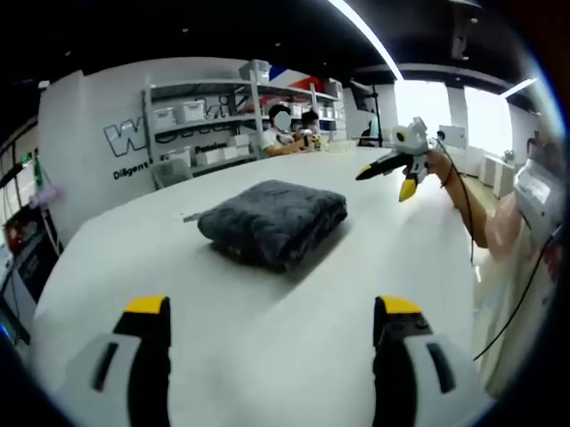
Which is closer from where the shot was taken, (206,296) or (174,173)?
(206,296)

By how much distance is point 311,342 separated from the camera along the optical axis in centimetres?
12.8

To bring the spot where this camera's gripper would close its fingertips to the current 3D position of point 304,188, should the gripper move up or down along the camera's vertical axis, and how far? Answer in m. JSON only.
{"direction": "up", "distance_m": 0.092}

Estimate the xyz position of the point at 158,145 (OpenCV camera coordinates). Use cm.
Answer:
(-164.9, -92.5, 202.8)

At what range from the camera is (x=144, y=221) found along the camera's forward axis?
0.44 m

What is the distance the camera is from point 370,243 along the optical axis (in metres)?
0.25

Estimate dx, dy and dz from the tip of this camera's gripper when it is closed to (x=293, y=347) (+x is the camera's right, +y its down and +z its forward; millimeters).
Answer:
(14, 62, 2)

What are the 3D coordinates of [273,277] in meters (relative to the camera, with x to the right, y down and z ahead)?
(-0.007, 0.076, 0.214)

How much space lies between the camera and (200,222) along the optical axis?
0.27 metres

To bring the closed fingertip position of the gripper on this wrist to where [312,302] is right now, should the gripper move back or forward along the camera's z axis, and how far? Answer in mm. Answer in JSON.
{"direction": "forward", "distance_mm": 46}

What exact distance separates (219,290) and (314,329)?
0.388ft

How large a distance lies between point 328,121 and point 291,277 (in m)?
5.22

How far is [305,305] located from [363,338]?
0.07 metres

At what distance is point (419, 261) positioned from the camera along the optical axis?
18.7 cm

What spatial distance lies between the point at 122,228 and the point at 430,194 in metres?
0.90

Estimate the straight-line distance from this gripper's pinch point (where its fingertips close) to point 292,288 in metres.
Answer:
0.08

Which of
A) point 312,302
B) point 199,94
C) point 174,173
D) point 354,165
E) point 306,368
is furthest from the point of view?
point 199,94

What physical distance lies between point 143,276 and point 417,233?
0.44 meters

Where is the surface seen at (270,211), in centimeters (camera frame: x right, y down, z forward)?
(-1.2, -0.3, 23.9)

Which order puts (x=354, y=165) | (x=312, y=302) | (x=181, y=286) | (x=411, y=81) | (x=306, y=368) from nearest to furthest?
1. (x=306, y=368)
2. (x=312, y=302)
3. (x=181, y=286)
4. (x=354, y=165)
5. (x=411, y=81)

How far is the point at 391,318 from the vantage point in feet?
0.23

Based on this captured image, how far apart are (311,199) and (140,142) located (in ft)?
8.59

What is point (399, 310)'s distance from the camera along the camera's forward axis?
7.4 centimetres

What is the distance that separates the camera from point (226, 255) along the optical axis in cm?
26.3

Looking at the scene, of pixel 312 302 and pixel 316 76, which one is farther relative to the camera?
pixel 316 76

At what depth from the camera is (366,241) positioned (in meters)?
0.26

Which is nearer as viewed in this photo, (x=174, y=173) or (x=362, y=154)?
(x=362, y=154)
